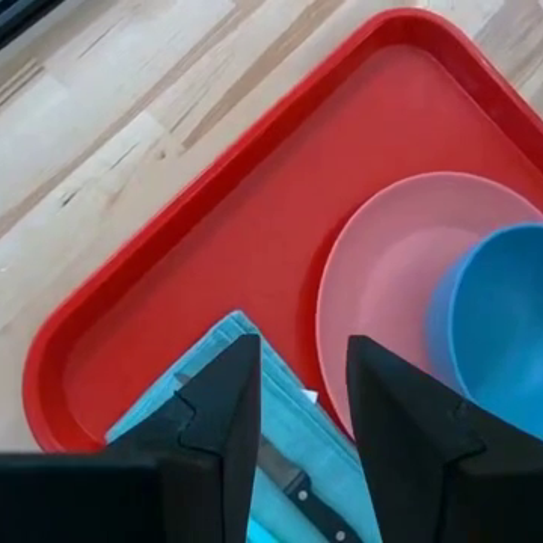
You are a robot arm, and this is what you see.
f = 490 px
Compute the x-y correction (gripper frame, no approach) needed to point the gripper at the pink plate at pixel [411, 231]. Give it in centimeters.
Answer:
right 10.4, down 4.3
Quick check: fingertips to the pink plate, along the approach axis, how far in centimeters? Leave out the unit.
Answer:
28.0
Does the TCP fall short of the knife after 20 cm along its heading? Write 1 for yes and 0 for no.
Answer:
0
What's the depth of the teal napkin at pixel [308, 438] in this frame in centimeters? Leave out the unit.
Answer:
34.2
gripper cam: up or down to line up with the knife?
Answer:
down
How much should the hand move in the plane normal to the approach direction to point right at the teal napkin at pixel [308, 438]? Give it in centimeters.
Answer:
right 1.9, down 16.8
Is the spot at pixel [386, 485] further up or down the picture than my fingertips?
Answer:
down
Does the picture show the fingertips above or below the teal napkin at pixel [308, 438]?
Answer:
above
